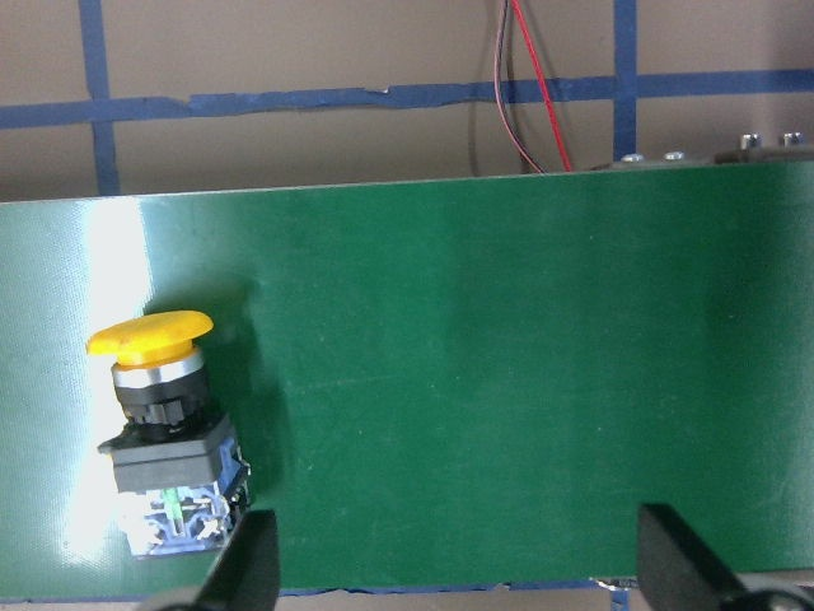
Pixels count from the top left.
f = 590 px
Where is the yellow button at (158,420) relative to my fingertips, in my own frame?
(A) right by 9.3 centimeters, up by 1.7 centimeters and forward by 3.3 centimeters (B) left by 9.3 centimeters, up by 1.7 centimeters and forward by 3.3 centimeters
(B)
